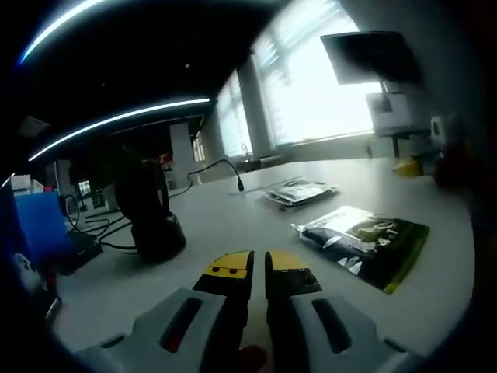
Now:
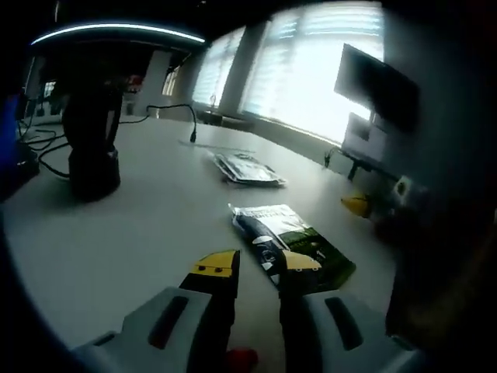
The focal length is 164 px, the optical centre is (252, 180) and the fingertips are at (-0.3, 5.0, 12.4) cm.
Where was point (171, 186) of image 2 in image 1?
[234, 230]
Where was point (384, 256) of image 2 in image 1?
[455, 205]
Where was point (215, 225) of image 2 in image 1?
[284, 246]
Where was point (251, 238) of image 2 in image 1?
[321, 244]
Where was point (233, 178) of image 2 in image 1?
[289, 203]
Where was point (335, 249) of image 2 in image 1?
[405, 220]
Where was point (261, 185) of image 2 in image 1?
[317, 199]
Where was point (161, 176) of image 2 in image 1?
[222, 226]
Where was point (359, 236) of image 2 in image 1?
[425, 197]
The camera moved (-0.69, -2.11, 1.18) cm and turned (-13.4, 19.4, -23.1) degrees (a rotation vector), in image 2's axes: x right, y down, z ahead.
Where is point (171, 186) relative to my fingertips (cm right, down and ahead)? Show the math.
Same point in image 1: (234, 230)
Lens distortion: small
Corrected for the turn = (234, 230) rotated by (13.4, -19.4, 23.1) degrees = (164, 171)
Parallax in y = 171 - 186 = -15 px
Pixels from centre = 171 - 180 = -9 px
Depth = (focal length * move down - pixels from centre * move ahead) / parallax = (164 * (-2.11) - (-9) * 1.18) / (-15) = (-346.04 - (-10.62)) / (-15) = -335.42 / (-15) = 22.4 cm
Right of the camera ~ -12.2 cm
Down from the camera ~ 1.0 cm
Offset = (right, down, depth) - fingertips = (-12.2, 1.0, 22.4) - (-0.3, 5.0, 12.4) = (-11.9, -4.0, 10.0) cm
Would closing now pinch that exact spot? no
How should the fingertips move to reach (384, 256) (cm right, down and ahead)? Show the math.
Same point in image 1: (455, 205)
Lens distortion: too large to triangulate
Depth by eye ~ 19.9 cm
Right of the camera ~ 23.6 cm
Down from the camera ~ 13.8 cm
Offset = (right, down, depth) - fingertips = (23.6, 13.8, 19.9) - (-0.3, 5.0, 12.4) = (23.9, 8.8, 7.5) cm
Would closing now pinch that exact spot? no
